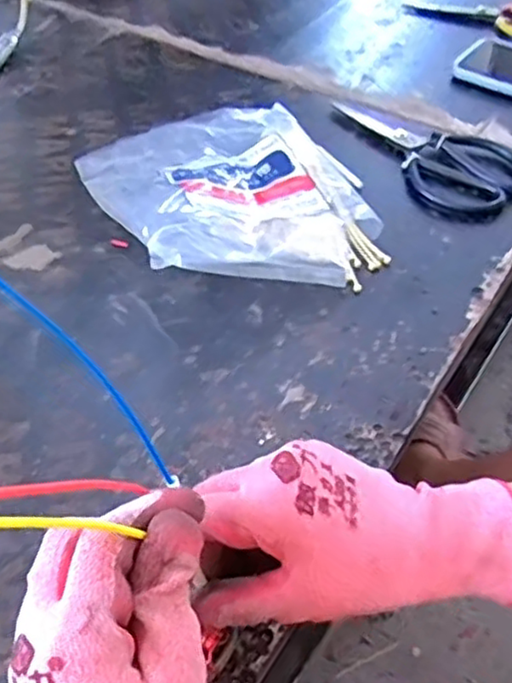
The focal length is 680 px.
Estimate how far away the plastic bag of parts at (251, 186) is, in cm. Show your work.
Endpoints: (79, 178), (376, 213)
Actual size ≈ 24.4 cm
Apparent size = √((376 - 79)² + (213 - 178)²) = 299 px
Distance from the camera = focal length · actual size / apparent size = 680 · 24.4 / 299 = 55.5 cm
